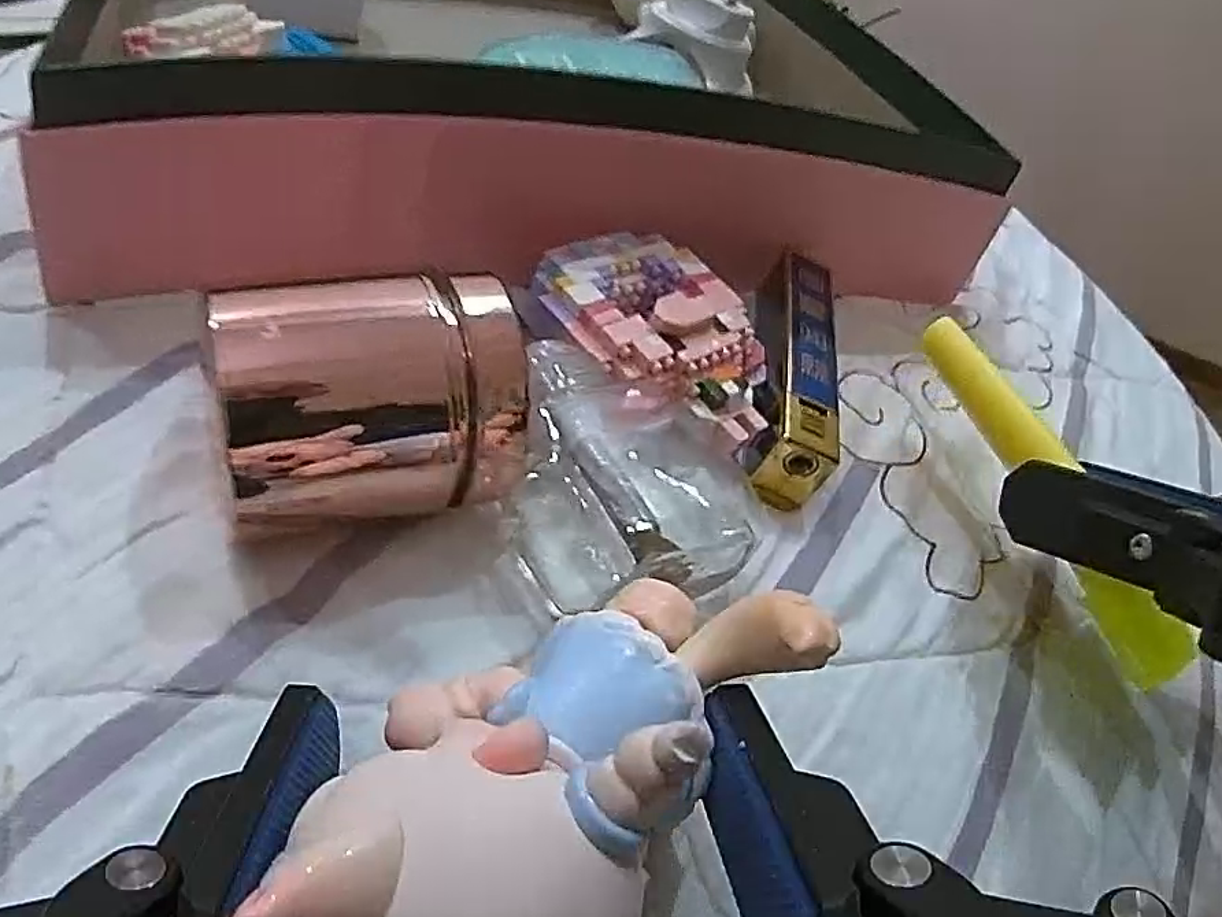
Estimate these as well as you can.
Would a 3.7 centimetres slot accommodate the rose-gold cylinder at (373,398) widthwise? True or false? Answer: False.
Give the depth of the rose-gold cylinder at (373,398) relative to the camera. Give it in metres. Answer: Close to 0.132 metres.
